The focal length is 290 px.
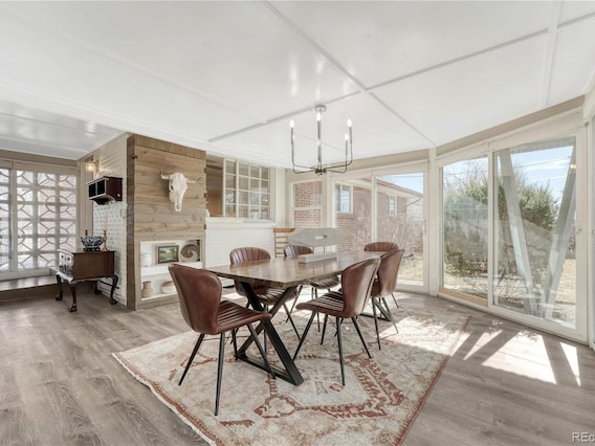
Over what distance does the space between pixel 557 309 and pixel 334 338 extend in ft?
7.72

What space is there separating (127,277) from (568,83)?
17.6 feet

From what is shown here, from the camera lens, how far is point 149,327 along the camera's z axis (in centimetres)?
334

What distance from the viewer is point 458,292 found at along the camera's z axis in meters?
4.18

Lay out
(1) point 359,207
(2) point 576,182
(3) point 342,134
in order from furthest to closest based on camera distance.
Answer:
1. (1) point 359,207
2. (3) point 342,134
3. (2) point 576,182

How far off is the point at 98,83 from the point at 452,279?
490 centimetres

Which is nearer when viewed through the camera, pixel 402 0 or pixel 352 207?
pixel 402 0

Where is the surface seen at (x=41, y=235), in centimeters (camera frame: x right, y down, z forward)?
(-468, 22, 544)

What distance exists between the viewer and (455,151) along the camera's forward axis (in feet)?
13.8

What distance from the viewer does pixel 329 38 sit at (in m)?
1.89

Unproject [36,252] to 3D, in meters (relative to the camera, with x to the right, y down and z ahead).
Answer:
(-4.75, 0.54, 5.41)

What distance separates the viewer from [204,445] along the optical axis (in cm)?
153

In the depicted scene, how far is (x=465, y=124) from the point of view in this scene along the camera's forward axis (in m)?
3.55

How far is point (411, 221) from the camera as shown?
4.95 m

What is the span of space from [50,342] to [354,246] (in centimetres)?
465

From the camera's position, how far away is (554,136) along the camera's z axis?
299cm

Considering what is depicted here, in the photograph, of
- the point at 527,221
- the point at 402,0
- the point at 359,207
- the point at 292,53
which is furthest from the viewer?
the point at 359,207

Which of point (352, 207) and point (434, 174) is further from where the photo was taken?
point (352, 207)

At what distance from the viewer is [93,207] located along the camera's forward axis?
5227mm

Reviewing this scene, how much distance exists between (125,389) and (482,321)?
141 inches

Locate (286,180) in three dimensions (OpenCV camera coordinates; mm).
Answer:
(-237, -951, 6509)

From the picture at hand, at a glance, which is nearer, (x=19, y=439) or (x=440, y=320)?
(x=19, y=439)

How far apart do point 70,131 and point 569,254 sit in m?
6.24
